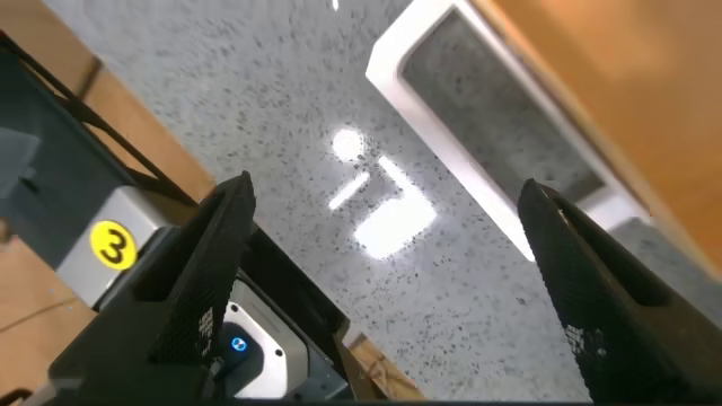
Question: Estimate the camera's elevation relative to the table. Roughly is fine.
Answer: It's 23 cm up.

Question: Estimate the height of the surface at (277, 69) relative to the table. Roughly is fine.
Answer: It's 0 cm up.

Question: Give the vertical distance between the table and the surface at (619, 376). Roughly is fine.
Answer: It's 15 cm up.

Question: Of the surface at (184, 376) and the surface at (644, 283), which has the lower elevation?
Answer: It's the surface at (644, 283).

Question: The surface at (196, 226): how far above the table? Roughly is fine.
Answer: Its height is 15 cm.

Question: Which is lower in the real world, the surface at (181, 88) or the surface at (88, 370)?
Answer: It's the surface at (181, 88).

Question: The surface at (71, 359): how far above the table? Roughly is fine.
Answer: Its height is 19 cm.

